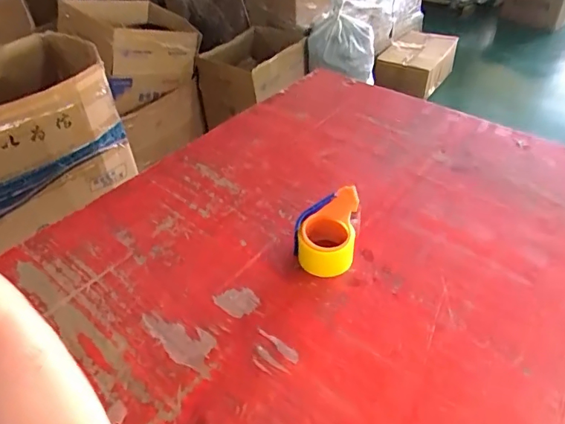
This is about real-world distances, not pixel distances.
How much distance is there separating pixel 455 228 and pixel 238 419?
51.7 cm

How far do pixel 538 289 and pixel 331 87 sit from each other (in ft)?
2.376

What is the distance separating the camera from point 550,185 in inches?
36.90

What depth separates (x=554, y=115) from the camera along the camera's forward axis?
2448 millimetres

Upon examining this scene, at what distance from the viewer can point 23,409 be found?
36.3cm

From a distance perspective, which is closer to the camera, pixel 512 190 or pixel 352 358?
pixel 352 358

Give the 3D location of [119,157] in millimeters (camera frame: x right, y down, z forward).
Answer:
(-530, -177, 1521)

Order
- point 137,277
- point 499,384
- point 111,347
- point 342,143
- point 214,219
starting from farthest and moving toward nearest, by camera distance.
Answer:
point 342,143, point 214,219, point 137,277, point 111,347, point 499,384

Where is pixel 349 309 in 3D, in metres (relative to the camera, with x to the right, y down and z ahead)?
(0.105, 0.154, 0.741)

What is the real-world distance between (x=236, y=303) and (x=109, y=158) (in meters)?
0.926

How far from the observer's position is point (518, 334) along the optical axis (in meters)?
0.686

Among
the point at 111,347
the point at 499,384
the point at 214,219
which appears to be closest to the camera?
the point at 499,384

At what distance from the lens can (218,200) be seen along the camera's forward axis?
3.081 feet

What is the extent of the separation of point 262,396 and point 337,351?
127 mm

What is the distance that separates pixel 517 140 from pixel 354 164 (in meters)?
0.374

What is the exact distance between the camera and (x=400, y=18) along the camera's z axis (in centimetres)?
267.3

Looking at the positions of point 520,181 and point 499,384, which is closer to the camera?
point 499,384

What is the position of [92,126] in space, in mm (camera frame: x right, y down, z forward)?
(-564, -255, 1390)

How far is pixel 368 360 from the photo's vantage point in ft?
2.200

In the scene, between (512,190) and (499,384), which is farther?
(512,190)

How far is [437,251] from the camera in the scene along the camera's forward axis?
0.819m

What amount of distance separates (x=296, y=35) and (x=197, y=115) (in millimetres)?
554

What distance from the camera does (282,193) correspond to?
0.950 meters
